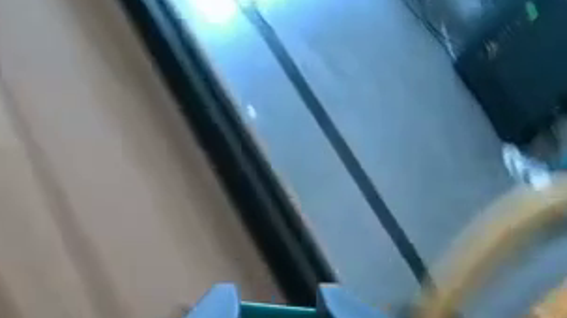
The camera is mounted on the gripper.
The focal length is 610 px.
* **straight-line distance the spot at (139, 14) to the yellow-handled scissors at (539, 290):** 263 mm
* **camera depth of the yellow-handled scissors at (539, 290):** 182 mm
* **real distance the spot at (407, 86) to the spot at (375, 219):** 771 mm
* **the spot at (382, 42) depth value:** 2495 mm
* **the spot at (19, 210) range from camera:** 241 mm
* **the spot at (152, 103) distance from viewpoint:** 326 mm
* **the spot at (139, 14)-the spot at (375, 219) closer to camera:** the spot at (139, 14)
